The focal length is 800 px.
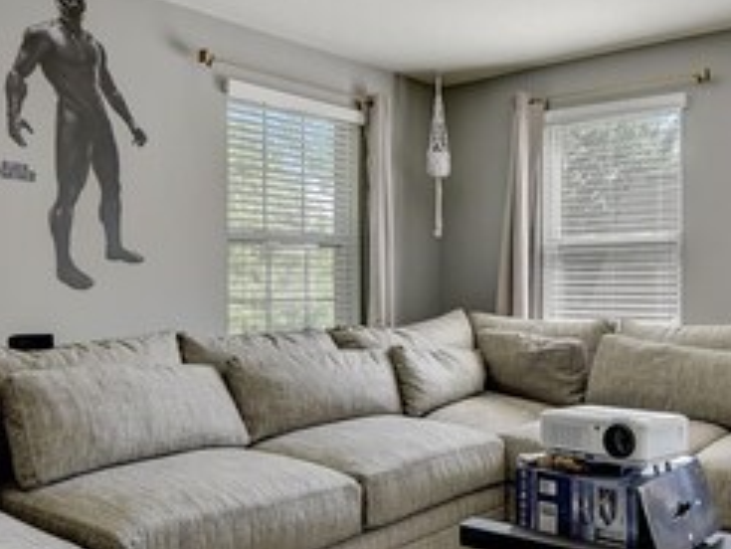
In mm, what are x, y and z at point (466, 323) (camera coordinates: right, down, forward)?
(558, 261, 4159)

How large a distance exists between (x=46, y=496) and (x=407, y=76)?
3285mm

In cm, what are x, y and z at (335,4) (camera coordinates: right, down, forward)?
(-10, -121, 365)

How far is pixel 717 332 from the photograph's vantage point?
3346mm

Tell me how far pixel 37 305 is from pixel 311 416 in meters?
1.15

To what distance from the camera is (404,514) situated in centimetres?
269

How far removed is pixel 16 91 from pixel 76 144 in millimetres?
284

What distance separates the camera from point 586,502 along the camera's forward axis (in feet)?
5.73

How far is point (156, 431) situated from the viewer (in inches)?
105

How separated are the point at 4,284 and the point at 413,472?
1709 millimetres

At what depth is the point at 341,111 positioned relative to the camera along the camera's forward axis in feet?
14.4

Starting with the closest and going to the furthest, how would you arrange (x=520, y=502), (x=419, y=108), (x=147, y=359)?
1. (x=520, y=502)
2. (x=147, y=359)
3. (x=419, y=108)

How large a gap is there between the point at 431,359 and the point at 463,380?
0.68 feet

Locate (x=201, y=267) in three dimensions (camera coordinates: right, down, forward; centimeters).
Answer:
(-71, -3, 384)

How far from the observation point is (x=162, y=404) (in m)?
2.73

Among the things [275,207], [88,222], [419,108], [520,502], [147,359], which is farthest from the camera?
[419,108]

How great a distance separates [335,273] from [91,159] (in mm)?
1431

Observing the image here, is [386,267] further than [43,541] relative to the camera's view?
Yes

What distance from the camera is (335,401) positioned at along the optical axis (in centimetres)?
322

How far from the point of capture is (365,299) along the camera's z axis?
4521 millimetres

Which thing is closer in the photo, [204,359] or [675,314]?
[204,359]

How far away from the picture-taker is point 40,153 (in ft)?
11.1

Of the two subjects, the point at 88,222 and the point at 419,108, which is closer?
the point at 88,222
